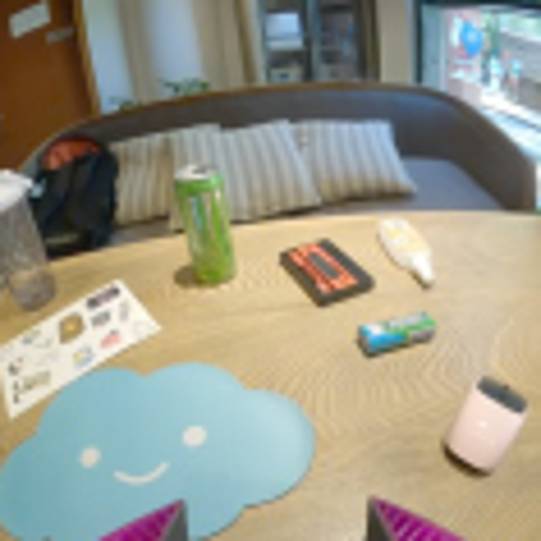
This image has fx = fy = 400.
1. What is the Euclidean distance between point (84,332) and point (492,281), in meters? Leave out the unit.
0.550
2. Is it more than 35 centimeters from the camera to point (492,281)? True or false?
True.
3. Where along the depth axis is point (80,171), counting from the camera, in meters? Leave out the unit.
1.341
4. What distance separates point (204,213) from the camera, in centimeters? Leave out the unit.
47.4
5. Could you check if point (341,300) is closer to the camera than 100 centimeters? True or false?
True.
